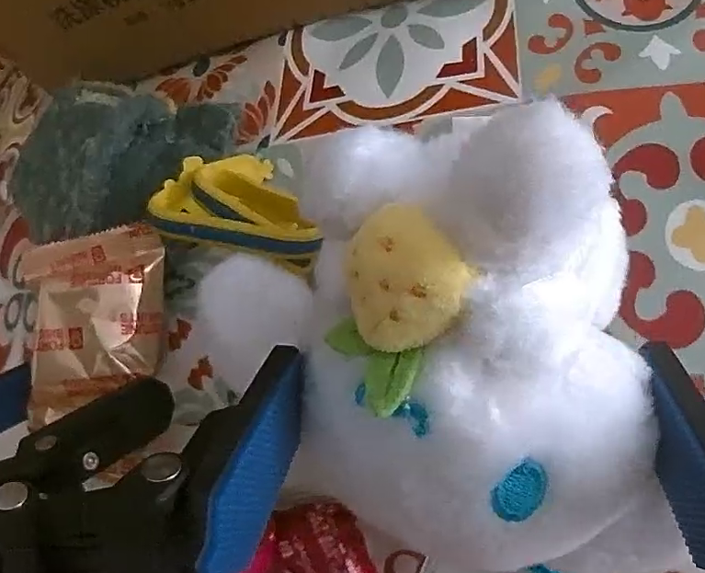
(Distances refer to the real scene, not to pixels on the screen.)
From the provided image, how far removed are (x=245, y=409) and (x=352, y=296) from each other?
0.028 metres

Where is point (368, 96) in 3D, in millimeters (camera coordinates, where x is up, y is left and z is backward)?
(65, -4, -189)

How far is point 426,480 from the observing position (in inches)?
3.76

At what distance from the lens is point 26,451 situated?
0.122 m

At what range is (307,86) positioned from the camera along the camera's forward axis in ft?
0.664

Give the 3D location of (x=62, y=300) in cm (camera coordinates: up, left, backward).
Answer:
(-0.8, 9.6, -17.0)

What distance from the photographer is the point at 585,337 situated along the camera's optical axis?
93 mm

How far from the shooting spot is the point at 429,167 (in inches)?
3.84

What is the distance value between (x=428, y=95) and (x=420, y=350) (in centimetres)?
11.3

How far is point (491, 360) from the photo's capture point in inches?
3.53

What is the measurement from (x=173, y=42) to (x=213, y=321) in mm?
136

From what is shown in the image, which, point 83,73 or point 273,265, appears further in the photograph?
point 83,73

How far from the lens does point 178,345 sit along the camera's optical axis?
19.3 cm

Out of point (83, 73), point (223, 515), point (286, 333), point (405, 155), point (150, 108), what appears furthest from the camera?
point (83, 73)

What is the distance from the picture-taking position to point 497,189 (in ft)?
0.268

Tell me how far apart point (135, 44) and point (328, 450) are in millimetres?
196

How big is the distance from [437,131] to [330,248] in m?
0.079

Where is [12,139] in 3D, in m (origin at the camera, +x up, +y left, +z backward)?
(0.080, 0.217, -0.300)

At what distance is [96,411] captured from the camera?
0.474ft

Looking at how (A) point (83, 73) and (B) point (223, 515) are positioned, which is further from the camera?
(A) point (83, 73)

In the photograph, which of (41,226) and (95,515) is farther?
(41,226)

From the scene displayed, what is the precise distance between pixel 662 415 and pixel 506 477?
0.100ft

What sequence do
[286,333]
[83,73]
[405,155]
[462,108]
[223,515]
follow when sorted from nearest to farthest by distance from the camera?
[223,515] < [405,155] < [286,333] < [462,108] < [83,73]
